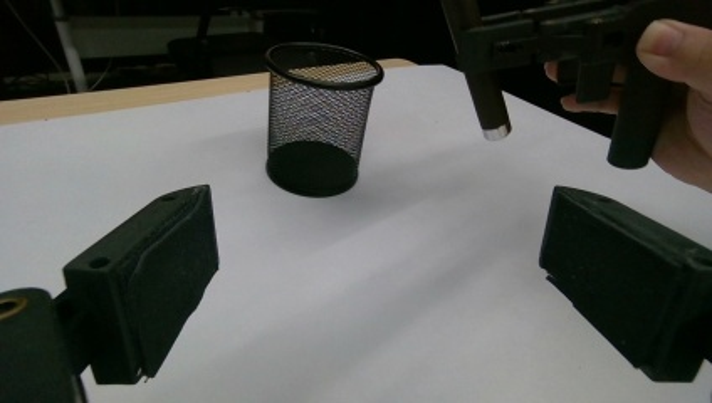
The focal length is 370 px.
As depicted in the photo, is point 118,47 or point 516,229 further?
point 118,47

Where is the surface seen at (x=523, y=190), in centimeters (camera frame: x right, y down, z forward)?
(16.8, -1.1, 36.5)

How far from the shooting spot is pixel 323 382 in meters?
0.186

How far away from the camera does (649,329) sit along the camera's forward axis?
0.224 feet

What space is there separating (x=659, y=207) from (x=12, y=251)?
0.554m

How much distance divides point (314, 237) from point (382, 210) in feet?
0.217

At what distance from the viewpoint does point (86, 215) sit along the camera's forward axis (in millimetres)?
247

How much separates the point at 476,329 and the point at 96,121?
14.63 inches

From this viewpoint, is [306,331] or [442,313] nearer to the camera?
[306,331]

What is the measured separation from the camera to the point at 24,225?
0.232 meters

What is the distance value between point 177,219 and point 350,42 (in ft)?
5.069

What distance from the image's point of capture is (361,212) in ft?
0.978

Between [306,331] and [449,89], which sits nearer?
[306,331]

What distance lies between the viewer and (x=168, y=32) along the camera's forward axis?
4.873 ft

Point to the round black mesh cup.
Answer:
(321, 118)

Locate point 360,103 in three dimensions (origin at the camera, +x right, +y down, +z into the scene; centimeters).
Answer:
(0.3, -7.2, 26.6)

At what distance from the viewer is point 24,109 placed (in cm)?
36.9

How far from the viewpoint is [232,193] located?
0.291 meters
